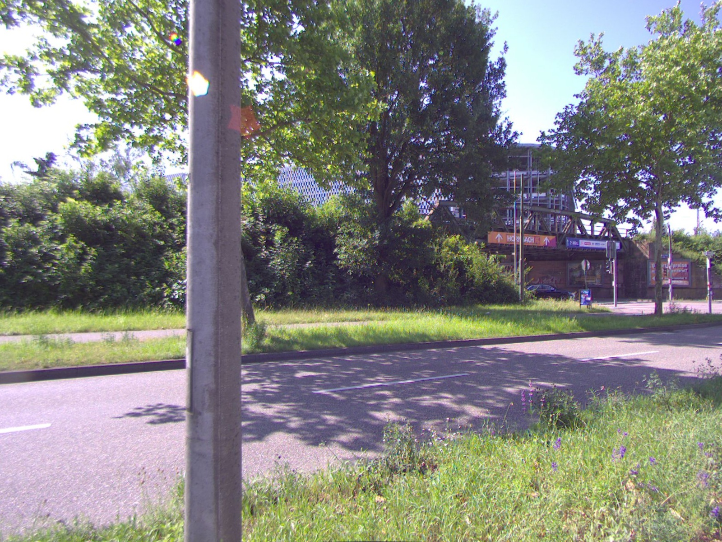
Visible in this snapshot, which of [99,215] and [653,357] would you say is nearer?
[653,357]

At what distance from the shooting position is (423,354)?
9626mm

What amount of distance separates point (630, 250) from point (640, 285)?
3.93 m

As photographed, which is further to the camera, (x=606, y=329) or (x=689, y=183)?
(x=689, y=183)

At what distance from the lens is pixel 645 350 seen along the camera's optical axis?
9.90m

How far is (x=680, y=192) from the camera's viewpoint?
2167 centimetres

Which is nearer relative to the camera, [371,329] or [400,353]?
[400,353]

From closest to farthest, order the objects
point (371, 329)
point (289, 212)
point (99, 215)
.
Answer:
point (371, 329), point (99, 215), point (289, 212)

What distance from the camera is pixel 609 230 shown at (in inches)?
1949

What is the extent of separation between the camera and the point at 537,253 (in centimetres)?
5496

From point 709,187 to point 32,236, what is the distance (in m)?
29.9

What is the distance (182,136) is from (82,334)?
1294 centimetres

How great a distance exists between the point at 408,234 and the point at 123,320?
14.5 metres

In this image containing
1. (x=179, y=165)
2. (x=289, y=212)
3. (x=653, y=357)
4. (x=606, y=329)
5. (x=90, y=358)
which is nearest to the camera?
(x=179, y=165)

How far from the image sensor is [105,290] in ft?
62.0

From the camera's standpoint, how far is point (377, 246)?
81.8 ft

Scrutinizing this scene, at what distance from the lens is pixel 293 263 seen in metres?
24.5

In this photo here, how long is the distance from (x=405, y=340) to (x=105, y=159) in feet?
178

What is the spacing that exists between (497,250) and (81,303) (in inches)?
1867

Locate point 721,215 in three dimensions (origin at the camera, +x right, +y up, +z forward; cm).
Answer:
(1745, 257, 2094)

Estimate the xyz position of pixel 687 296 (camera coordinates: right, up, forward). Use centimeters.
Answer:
(2989, -221, 3965)

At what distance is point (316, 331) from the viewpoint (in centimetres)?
1134

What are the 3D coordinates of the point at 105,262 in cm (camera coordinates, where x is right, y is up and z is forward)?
(-1107, 36, 1967)
